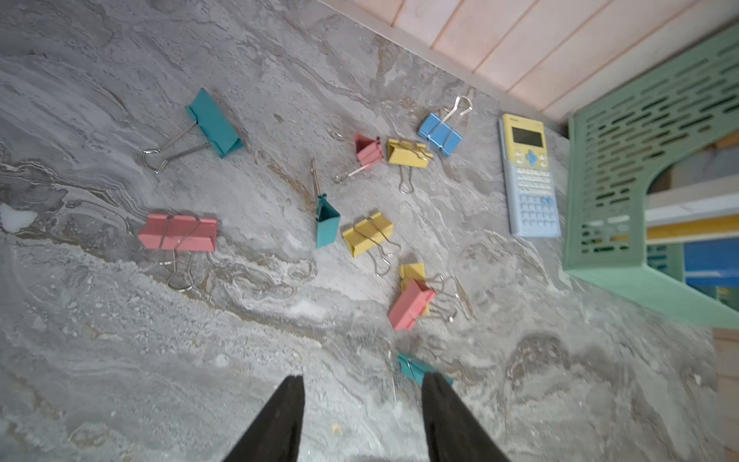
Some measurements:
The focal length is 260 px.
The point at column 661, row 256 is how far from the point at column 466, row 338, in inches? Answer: 11.5 in.
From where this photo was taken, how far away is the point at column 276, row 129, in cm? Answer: 26.5 cm.
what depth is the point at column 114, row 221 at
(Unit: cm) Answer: 21.1 cm.
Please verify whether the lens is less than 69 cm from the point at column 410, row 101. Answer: Yes.
